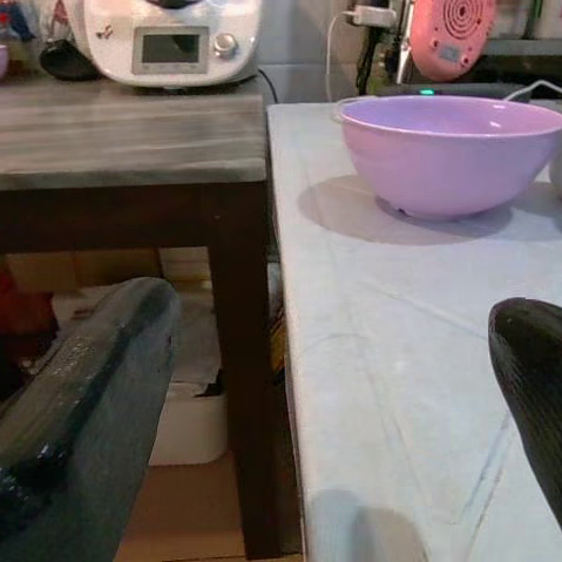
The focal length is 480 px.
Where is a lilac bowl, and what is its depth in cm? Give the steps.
Location: (445, 157)
Edges: (352, 158), (549, 158)
Size in the image = 549 - 352 = 197 px
Actual size ~ 11.7 cm
Depth = focal length * actual size / size in the image = 480 * 11.7 / 197 = 28.5 cm
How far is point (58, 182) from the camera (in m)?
0.427
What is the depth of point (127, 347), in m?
0.071
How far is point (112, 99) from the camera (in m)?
0.737
